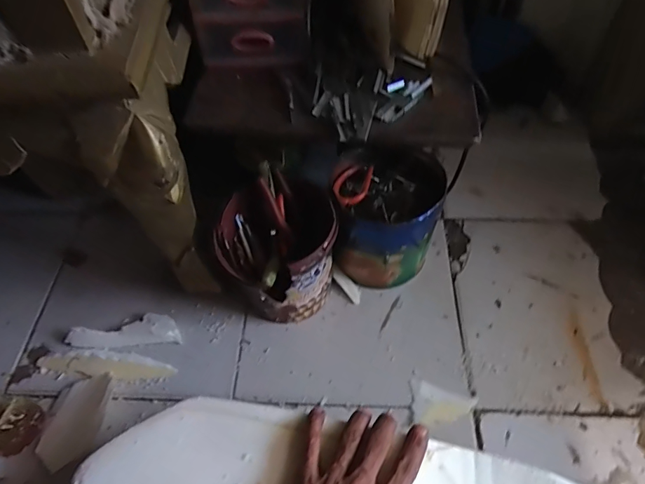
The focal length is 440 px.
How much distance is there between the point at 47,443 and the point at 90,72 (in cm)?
42.6

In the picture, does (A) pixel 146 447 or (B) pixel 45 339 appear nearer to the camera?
(A) pixel 146 447

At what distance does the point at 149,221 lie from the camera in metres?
0.504

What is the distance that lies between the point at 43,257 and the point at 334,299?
0.474 meters

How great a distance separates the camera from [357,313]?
61.9 centimetres

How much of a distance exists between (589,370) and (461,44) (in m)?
0.446

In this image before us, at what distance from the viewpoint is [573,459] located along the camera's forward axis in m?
0.505

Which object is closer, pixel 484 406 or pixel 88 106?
pixel 88 106

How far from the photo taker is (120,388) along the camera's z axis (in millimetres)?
546

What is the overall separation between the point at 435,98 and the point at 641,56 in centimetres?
48.6

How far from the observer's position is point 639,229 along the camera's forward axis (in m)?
0.689

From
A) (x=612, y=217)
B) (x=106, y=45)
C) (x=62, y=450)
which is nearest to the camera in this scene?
(x=106, y=45)

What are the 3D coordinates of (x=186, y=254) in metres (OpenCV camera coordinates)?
(-0.173, 0.016, 0.560)

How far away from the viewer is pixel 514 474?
40.9 centimetres

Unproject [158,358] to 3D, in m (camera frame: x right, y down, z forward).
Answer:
(-0.217, 0.154, 0.579)

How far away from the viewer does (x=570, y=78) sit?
796 mm

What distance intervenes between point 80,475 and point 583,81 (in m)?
0.934

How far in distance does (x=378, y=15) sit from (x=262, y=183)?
226mm

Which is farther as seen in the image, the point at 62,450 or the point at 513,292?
the point at 513,292

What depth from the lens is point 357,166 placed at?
624 mm

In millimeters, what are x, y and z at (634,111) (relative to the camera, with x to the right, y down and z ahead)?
(548, -229, 771)

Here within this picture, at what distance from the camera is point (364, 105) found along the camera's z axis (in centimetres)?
49.1

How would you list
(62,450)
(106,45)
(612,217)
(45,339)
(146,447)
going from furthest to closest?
(612,217) > (45,339) > (62,450) > (146,447) > (106,45)
